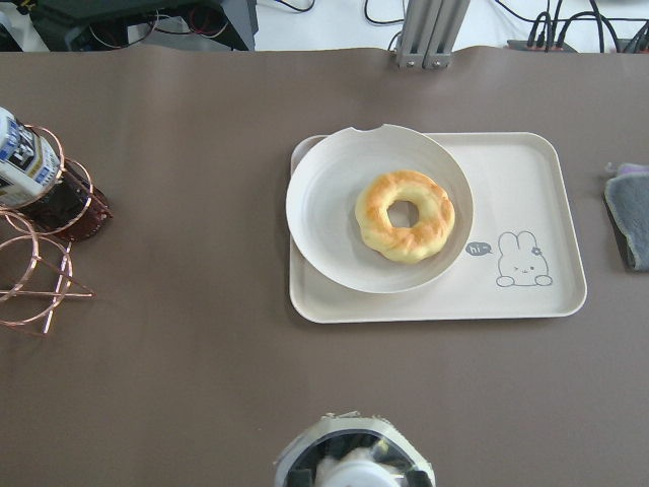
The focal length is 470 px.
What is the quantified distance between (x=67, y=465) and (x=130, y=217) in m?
0.249

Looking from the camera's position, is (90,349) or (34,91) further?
(34,91)

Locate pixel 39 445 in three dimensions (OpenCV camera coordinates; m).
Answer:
(-0.265, 0.185, 0.434)

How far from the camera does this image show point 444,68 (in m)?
0.598

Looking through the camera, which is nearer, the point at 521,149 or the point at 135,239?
the point at 135,239

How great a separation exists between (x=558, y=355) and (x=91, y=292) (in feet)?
1.564

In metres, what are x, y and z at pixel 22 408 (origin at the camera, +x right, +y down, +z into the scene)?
(-0.287, 0.154, 0.445)

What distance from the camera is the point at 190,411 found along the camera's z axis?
0.448m

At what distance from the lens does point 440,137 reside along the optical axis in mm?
556

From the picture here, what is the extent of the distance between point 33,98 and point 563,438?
2.282ft

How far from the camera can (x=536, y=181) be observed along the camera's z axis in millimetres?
542

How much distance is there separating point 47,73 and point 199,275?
0.339 m

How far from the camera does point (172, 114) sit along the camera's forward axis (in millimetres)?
567

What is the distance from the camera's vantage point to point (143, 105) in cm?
57.1

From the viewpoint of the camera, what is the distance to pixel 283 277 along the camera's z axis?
1.629ft

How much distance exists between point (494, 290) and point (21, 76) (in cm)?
61.8

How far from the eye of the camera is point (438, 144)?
52.3 centimetres

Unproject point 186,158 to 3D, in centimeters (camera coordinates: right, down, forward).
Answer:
(-16.1, -10.1, 54.6)

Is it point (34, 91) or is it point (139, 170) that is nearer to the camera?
point (139, 170)

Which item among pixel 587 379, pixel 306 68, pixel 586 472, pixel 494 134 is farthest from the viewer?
pixel 306 68

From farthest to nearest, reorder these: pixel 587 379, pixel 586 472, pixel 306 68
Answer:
pixel 306 68
pixel 587 379
pixel 586 472

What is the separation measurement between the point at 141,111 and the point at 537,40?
58.2 cm

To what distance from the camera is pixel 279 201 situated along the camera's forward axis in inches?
20.78
